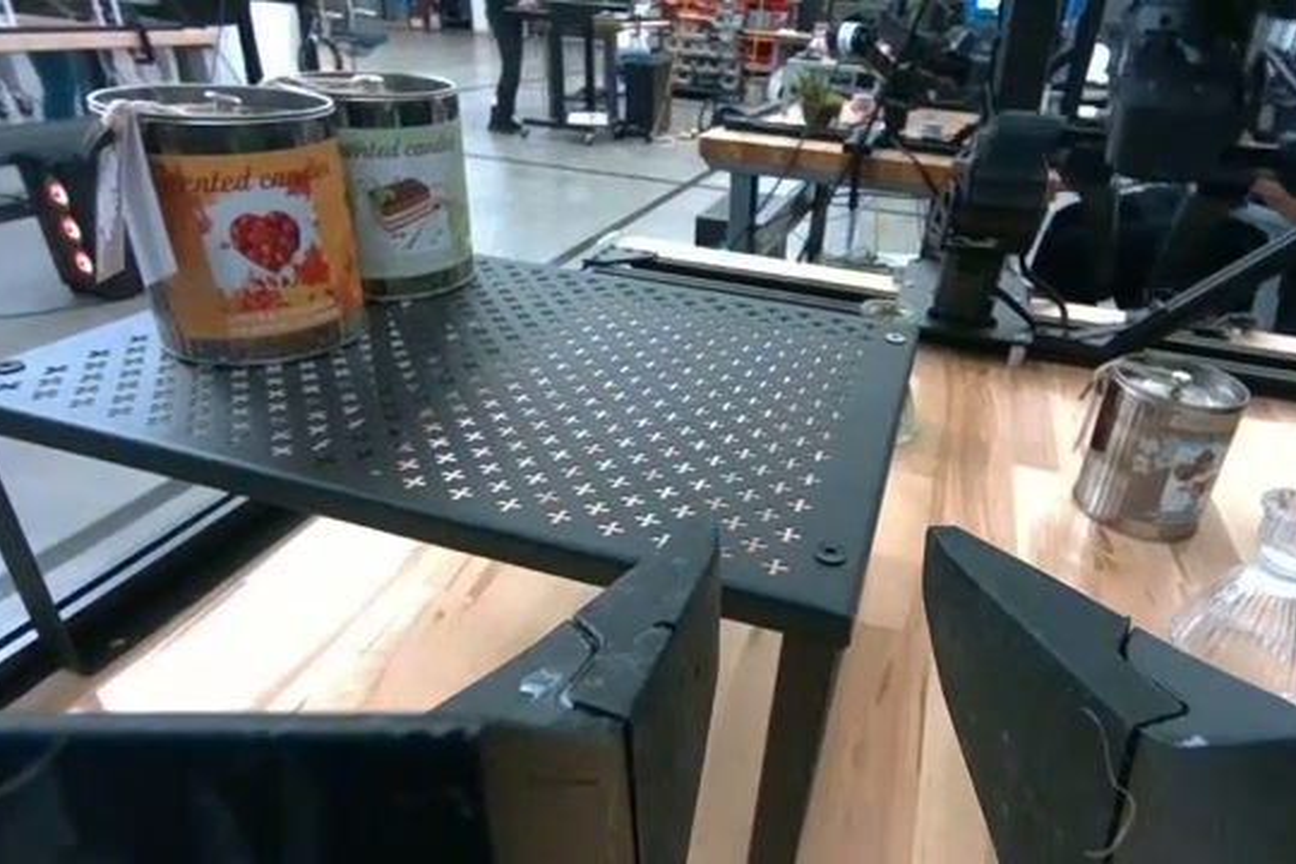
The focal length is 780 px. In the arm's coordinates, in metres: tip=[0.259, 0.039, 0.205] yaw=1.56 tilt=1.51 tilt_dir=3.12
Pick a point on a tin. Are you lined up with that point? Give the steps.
Tin: pixel (399, 109)
Going straight down, the gripper lands: below the picture
Gap right in the picture ≈ -0.170 m
Gap up in the picture ≈ 0.273 m
Picture right, in the arm's axes = (cos(yaw), sin(yaw)) = (cos(1.56), sin(1.56)) = (0.011, 1.000)
Picture up, in the arm's axes = (-sin(yaw), cos(yaw)) = (-1.000, 0.011)
Move = gap right · picture right + gap up · picture up = -0.170 · (0.011, 1.000) + 0.273 · (-1.000, 0.011) = (-0.275, -0.167) m
Goal = tip + move = (0.259, 0.039) + (-0.275, -0.167) = (-0.016, -0.128) m
Length of the move = √((-0.275)² + (-0.167)²) = 0.322 m
Lined up (within 0.02 m)? 0.322 ≥ 0.02, so no
